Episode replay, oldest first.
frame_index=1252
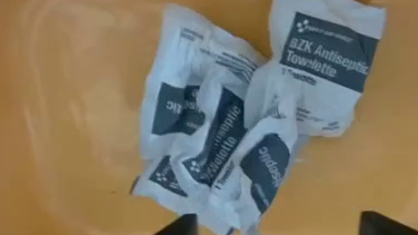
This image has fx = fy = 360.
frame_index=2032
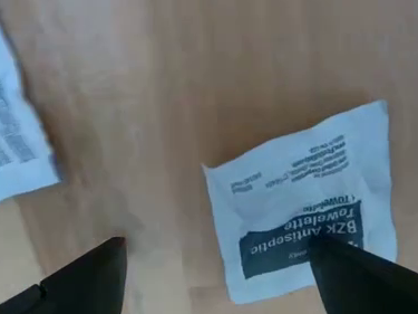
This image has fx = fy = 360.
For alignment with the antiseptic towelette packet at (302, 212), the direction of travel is right.
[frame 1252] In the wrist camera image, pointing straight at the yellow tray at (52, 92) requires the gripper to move up.
